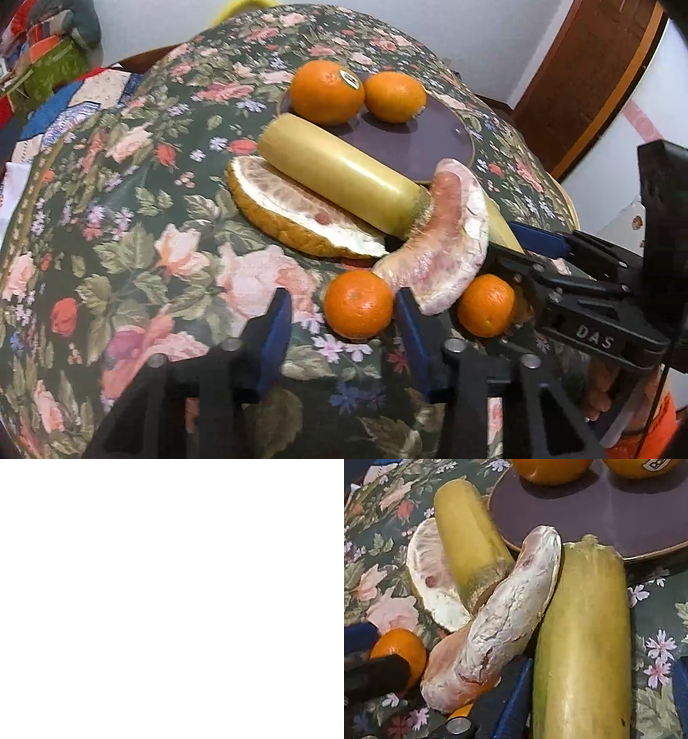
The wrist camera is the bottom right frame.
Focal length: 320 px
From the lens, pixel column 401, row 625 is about 0.200 m away.
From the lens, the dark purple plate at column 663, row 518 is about 0.173 m away.
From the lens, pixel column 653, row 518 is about 0.177 m away.
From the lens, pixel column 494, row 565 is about 0.148 m away.
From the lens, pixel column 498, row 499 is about 0.236 m away.
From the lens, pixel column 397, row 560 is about 0.251 m away.
